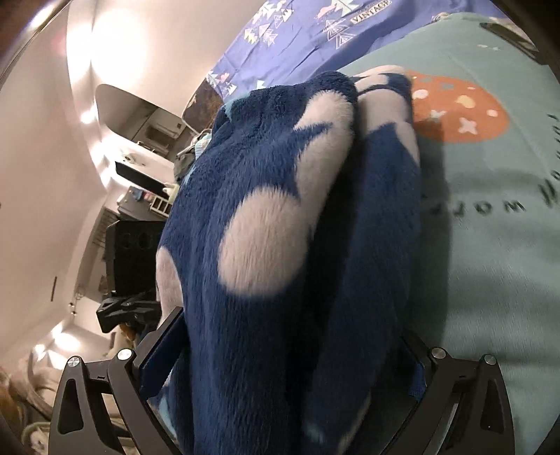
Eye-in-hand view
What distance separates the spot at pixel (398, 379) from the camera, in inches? Approximately 2.7 inches
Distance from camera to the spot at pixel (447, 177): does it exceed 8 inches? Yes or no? No
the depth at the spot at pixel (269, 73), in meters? Approximately 0.741 meters
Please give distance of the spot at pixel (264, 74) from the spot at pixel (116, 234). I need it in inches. Approximately 39.2 inches
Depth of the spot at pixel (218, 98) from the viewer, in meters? Approximately 1.089 meters
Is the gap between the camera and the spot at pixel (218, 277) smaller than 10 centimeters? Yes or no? Yes
